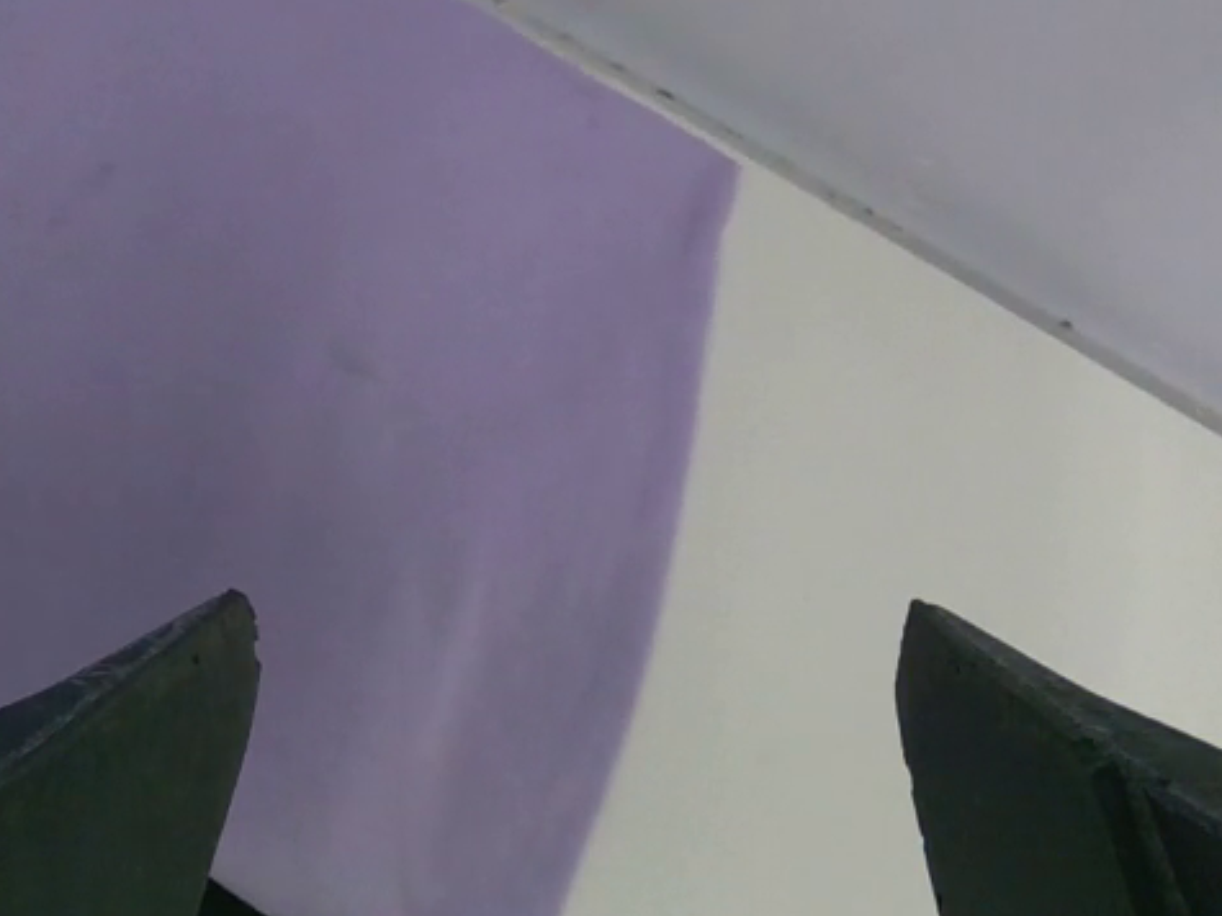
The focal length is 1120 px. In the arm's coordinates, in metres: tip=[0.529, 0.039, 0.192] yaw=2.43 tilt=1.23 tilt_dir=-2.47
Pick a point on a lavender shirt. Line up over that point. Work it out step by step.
Lavender shirt: at (83, 274)
Where the gripper would land: (327, 707)
Offset right in the image ≈ -0.062 m
Offset up in the image ≈ 0.090 m
Image right, in the arm's axes = (cos(yaw), sin(yaw)) = (cos(2.43), sin(2.43)) = (-0.757, 0.653)
Image up, in the arm's axes = (-sin(yaw), cos(yaw)) = (-0.653, -0.757)
Move = offset right · image right + offset up · image up = -0.062 · (-0.757, 0.653) + 0.090 · (-0.653, -0.757) = (-0.012, -0.109) m
Goal = tip + move = (0.529, 0.039) + (-0.012, -0.109) = (0.517, -0.070) m
Length of the move = √((-0.012)² + (-0.109)²) = 0.110 m
Lined up before the move (within 0.02 m)? 0.110 ≥ 0.02, so no
